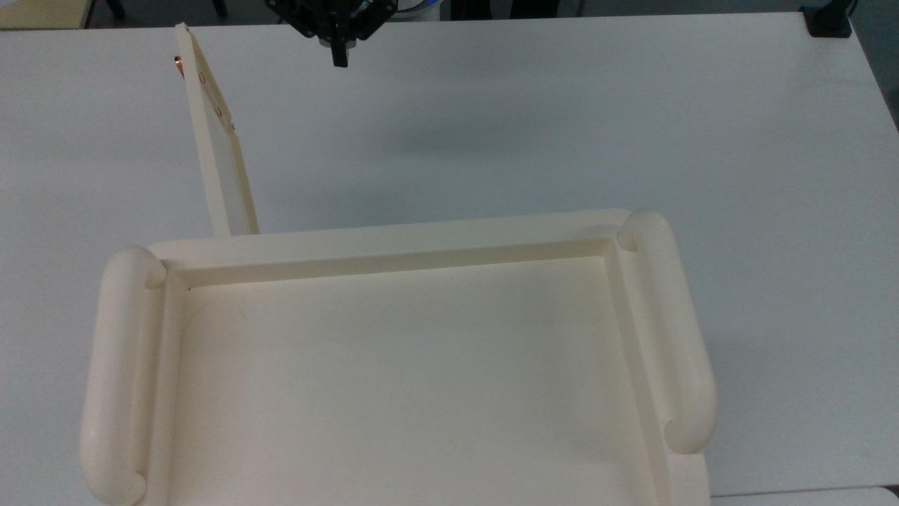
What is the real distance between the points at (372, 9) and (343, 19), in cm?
3.1
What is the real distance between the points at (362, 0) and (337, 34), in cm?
6.9
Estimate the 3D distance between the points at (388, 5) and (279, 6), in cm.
10.5
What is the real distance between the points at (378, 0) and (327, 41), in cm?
7.4
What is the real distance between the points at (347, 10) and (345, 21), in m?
0.014
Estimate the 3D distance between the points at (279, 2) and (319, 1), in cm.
4.2
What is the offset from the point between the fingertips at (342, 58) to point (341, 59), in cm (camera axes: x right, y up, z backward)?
-0.1, -0.1, 0.0
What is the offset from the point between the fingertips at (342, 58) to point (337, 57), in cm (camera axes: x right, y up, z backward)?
-0.2, -0.4, 1.6
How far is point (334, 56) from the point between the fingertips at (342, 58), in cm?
2.0
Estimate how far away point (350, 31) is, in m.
0.630
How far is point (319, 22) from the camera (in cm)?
61.4
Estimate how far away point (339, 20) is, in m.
0.611
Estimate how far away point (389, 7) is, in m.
0.601
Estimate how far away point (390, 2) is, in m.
0.600
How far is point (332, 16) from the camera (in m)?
0.638
